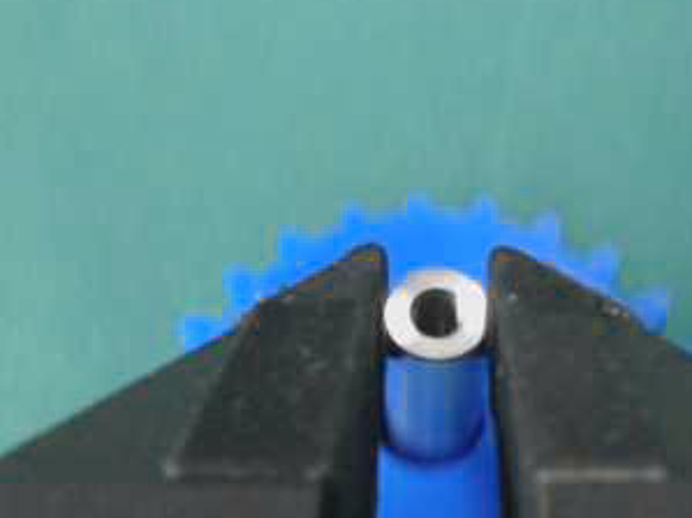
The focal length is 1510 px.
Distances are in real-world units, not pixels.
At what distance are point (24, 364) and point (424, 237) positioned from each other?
7.7 centimetres

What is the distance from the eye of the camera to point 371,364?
0.134 m

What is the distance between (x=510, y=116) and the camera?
25.7 cm

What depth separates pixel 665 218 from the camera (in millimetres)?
246

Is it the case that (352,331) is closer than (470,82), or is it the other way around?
(352,331)

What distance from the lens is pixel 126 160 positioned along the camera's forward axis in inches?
10.17

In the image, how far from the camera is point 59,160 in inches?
10.21

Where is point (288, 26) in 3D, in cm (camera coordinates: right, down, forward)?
(-1.0, -4.2, 27.0)

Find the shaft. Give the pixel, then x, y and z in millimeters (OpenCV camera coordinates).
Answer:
(438, 315), at (9, 6, 148)

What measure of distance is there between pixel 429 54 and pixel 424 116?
0.013m

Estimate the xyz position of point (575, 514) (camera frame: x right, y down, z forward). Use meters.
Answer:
(0.014, 0.016, 0.093)

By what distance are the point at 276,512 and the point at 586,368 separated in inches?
1.23

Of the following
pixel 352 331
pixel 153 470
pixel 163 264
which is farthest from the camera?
pixel 163 264

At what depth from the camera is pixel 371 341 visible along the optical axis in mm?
133

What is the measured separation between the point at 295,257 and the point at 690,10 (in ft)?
0.304

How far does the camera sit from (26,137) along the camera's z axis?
0.262 m

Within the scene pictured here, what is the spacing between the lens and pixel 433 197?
251 mm

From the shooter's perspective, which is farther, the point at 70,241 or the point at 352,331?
the point at 70,241
